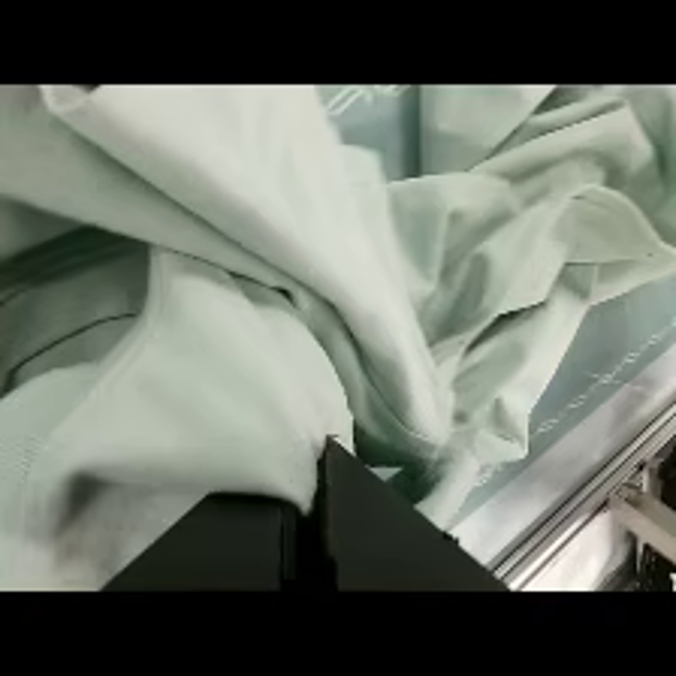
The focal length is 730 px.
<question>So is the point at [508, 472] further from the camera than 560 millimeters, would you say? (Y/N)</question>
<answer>N</answer>
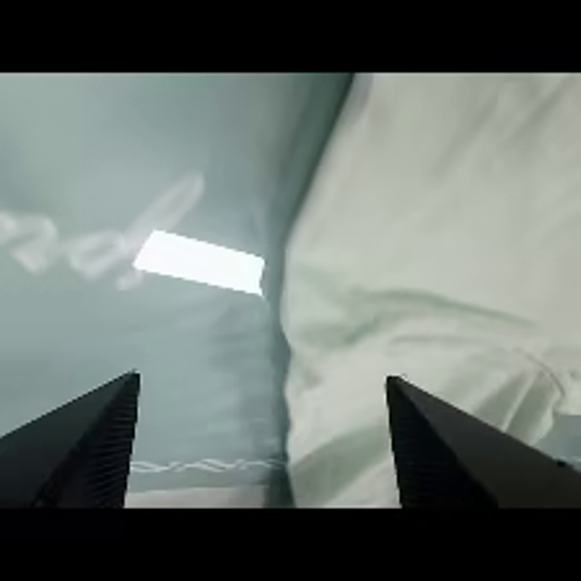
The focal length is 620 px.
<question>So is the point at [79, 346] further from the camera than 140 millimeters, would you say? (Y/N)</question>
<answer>Y</answer>
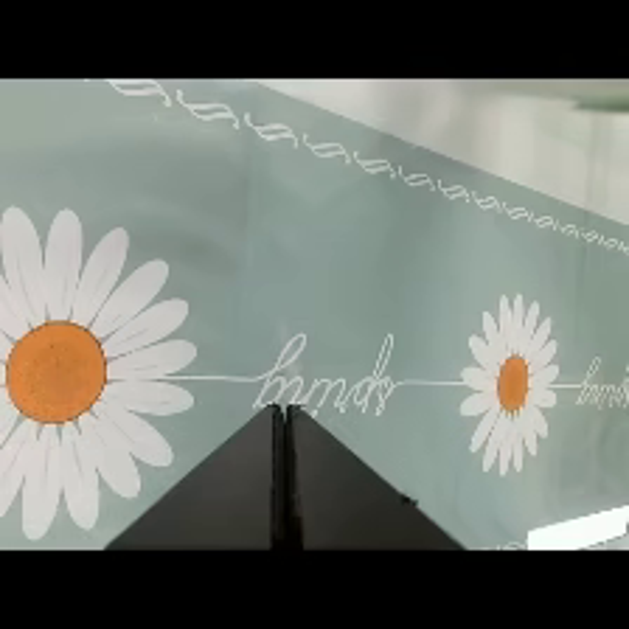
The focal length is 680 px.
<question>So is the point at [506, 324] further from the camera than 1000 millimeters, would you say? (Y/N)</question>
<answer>N</answer>
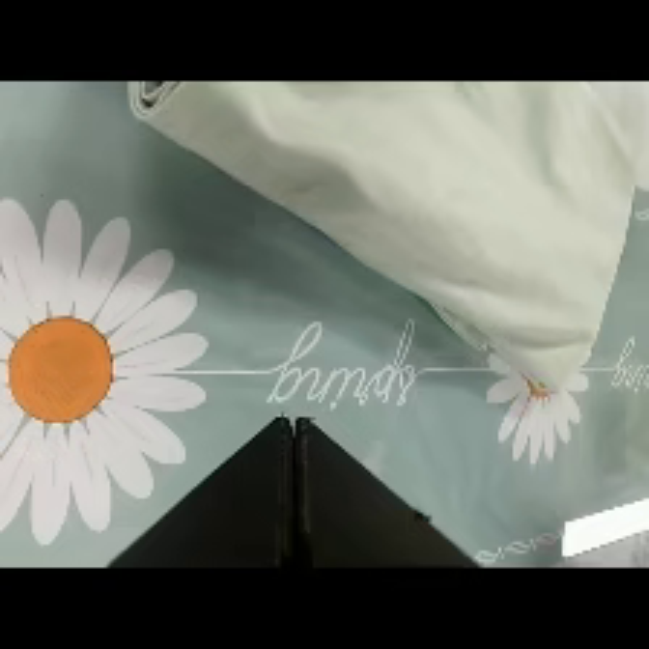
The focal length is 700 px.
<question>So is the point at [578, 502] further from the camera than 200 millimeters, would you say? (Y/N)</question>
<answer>Y</answer>
